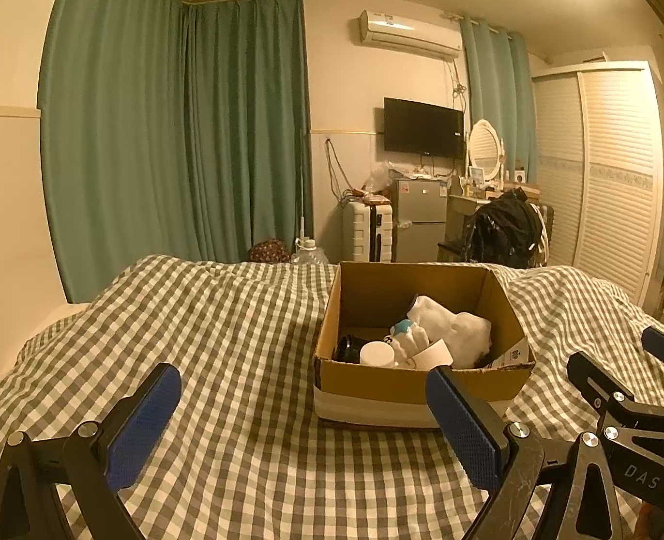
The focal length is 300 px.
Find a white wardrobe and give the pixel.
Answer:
[605, 178]

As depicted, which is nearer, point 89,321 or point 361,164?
point 89,321

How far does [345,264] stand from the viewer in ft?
1.33

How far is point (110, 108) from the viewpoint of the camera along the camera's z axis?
2.734ft

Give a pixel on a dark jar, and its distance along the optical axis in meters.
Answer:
(349, 347), 0.350 meters

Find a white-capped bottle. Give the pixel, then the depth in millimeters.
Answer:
(377, 353), 265 millimeters

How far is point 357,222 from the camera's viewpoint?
1910 mm

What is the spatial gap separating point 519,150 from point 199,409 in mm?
3147

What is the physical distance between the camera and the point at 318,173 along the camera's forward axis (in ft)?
7.24

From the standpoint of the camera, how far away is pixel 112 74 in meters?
0.79

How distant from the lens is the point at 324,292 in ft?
1.67

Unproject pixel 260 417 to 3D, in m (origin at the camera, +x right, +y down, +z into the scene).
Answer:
(-0.075, 0.160, 0.289)

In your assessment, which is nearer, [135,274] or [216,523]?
[216,523]

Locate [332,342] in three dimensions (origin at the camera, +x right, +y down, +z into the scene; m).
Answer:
(0.001, 0.086, 0.349)

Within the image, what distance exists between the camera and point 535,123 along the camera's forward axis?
2.23 m

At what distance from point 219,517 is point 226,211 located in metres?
2.24

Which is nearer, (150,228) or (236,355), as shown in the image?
(236,355)

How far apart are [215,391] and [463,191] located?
92.14 inches

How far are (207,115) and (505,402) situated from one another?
241.7 cm

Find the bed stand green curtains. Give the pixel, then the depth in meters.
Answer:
(179,134), 1.773 meters

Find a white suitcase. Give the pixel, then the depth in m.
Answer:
(368,231), 1.940 m

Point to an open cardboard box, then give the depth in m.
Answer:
[416, 381], 0.241 m

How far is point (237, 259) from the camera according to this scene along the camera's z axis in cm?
235.5
